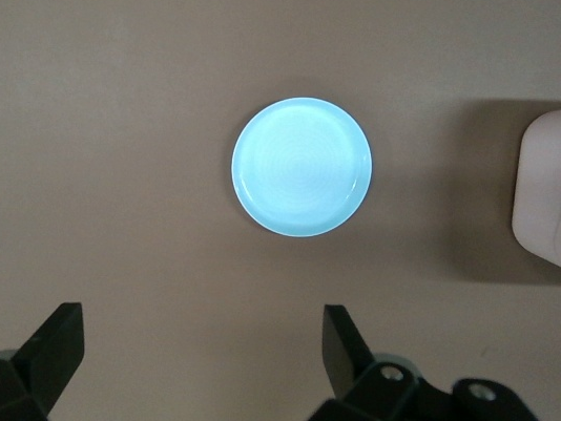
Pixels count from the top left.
vertical offset of the light blue plate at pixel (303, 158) from the tool axis in the gripper frame?
[A] 4.9 centimetres up
[B] 4.9 centimetres down
A
How far off is the light blue plate from whoever took this picture?
[A] 115.8 centimetres
[B] 26.3 centimetres
[C] 55.2 centimetres
C
Which way is the light blue plate from the gripper, left or right?
[A] left
[B] right
B
